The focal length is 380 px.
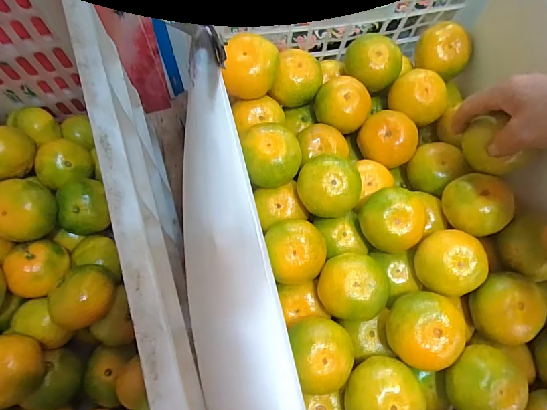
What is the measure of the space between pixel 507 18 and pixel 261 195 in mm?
324

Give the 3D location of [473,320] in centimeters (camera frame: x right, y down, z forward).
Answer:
(19.5, 11.3, 37.3)

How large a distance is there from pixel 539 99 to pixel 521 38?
14.2 cm

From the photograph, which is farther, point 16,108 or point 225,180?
point 16,108

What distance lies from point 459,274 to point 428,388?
0.113m

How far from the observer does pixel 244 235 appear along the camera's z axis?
0.263m

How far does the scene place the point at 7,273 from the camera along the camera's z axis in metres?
0.409

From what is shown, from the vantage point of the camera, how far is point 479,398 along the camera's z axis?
0.327 metres

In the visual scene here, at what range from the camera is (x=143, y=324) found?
0.702 feet

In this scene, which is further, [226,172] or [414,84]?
[414,84]

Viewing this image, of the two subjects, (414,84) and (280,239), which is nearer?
(280,239)

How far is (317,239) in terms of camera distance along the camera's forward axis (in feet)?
1.201

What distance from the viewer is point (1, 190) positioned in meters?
0.406

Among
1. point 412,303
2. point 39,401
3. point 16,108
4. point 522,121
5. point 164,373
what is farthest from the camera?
point 16,108

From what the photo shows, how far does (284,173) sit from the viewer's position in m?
0.383

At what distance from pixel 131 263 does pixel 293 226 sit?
0.172 m

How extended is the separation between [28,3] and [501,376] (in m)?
0.560

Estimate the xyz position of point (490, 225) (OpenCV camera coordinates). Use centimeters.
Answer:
(21.3, 2.0, 37.6)

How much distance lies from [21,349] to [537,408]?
0.493 m

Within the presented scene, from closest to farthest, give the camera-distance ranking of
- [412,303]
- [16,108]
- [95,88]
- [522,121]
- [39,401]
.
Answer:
[95,88]
[522,121]
[412,303]
[39,401]
[16,108]

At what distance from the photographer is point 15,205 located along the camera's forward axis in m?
0.407

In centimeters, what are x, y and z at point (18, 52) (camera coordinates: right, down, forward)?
(-28.2, -16.9, 42.1)

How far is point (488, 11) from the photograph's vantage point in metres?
0.432
